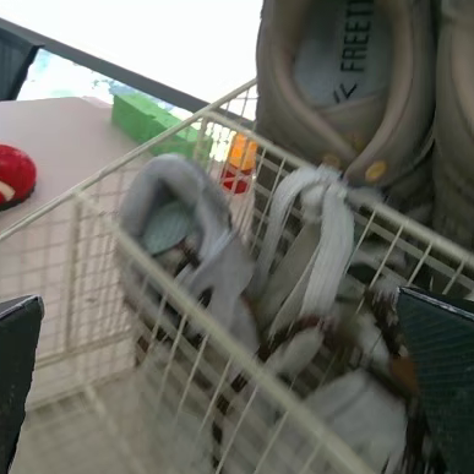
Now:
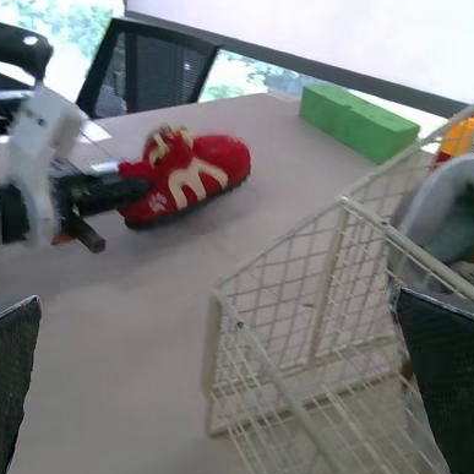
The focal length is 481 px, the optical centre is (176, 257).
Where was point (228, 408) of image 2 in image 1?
out of view
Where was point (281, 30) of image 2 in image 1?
[102, 38]
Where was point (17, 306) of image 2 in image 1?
on the gripper
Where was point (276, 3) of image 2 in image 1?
[97, 11]
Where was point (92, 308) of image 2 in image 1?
out of view
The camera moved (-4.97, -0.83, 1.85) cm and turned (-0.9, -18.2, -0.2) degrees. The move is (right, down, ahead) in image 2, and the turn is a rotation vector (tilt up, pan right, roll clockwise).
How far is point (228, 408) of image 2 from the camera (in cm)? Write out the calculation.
In image 1: out of view, so can't triangulate
Estimated depth ~ 28.8 cm
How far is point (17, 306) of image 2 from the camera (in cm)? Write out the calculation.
In image 1: it moves with the camera, so can't triangulate
Estimated depth ~ 9.3 cm
